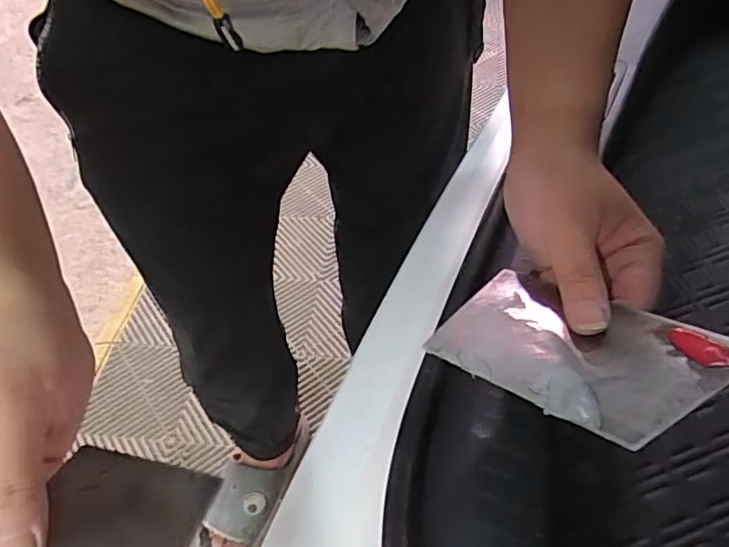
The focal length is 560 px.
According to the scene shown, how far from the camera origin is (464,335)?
28.2cm

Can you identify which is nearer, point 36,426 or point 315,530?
point 36,426

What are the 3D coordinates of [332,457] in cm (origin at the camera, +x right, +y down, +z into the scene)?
(-1.9, 11.4, 34.8)

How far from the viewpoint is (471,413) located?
0.30 metres

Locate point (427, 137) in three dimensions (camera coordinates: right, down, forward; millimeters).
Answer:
(73, -156, 635)

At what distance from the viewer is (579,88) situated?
310 mm

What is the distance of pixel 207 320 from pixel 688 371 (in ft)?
1.64

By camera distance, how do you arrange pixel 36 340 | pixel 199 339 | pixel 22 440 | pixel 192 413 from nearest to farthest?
1. pixel 22 440
2. pixel 36 340
3. pixel 199 339
4. pixel 192 413

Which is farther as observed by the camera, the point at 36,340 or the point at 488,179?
the point at 488,179

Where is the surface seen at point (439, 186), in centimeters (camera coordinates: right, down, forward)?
(9.1, -10.6, 67.2)

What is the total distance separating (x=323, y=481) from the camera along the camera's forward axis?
0.34 meters

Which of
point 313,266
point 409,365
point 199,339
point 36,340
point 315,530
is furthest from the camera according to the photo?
point 313,266

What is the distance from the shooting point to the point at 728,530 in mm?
363

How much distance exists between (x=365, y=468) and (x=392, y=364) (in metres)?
0.07

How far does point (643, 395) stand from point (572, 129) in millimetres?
158

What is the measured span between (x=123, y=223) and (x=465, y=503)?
442 mm

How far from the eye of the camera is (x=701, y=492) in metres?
0.39

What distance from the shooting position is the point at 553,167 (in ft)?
0.97

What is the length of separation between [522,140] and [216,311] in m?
0.41

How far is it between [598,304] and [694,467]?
24.5 cm

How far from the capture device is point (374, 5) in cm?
44.5

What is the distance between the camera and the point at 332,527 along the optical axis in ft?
1.04

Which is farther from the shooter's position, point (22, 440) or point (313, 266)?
point (313, 266)
